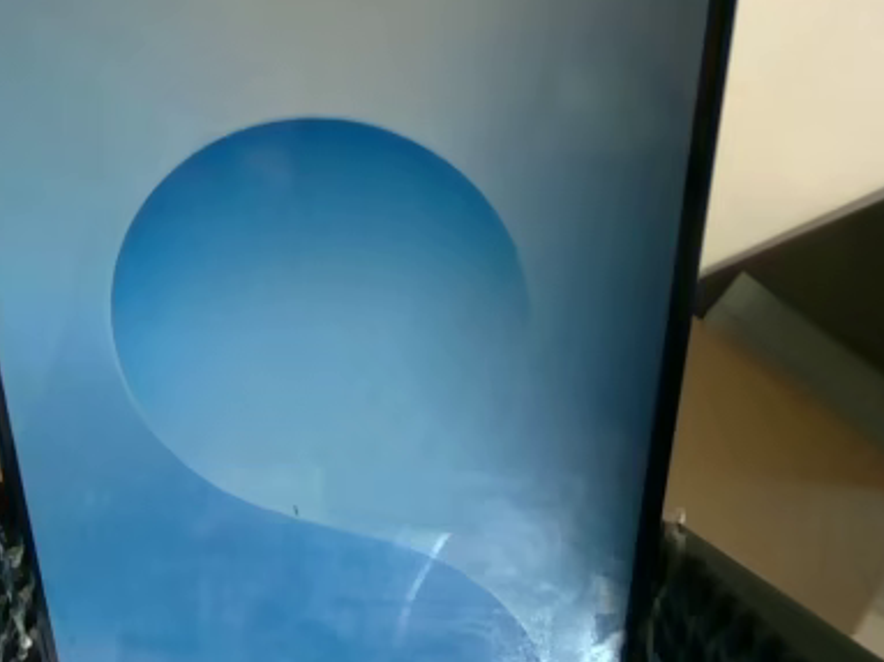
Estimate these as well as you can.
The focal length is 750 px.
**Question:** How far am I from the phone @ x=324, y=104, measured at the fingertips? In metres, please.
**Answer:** about 0.056 m

